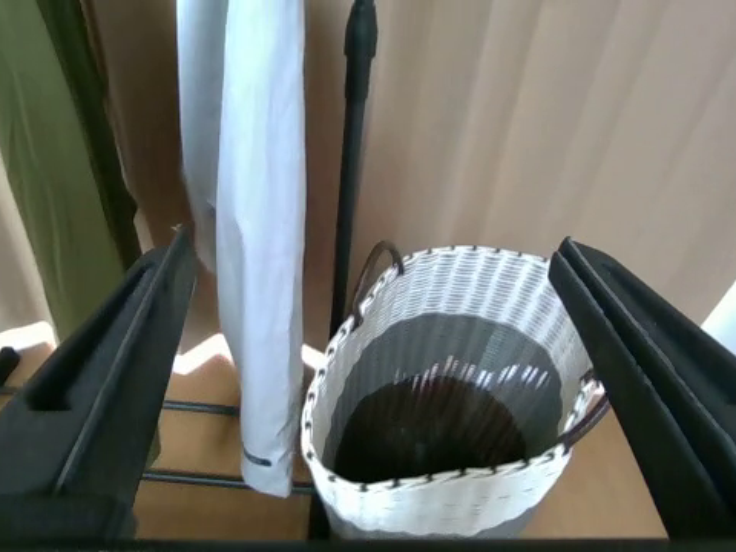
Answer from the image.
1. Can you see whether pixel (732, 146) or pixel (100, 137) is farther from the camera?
Pixel (732, 146).
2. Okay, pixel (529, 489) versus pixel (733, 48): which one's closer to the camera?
Pixel (529, 489).
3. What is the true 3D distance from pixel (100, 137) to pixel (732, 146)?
Approximately 0.941 m.
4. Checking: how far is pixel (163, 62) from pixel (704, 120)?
Approximately 0.858 m.
